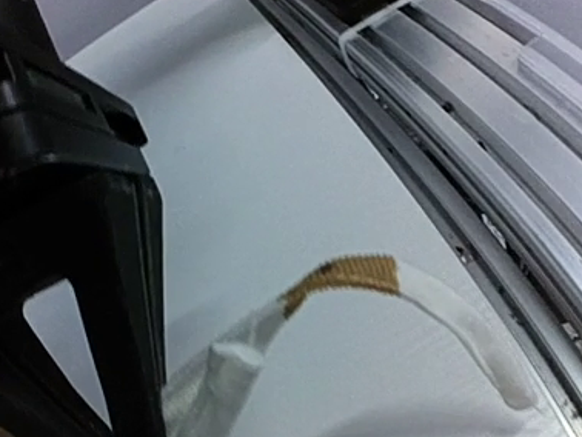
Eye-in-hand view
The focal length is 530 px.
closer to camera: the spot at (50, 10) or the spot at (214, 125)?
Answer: spot at (214, 125)
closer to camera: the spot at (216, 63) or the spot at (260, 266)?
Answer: spot at (260, 266)
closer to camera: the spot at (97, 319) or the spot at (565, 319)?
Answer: spot at (97, 319)
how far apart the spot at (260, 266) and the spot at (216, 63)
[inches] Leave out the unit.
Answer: 7.1
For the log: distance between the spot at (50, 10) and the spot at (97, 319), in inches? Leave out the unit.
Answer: 19.2
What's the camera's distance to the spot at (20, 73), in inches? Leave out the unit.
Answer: 3.0
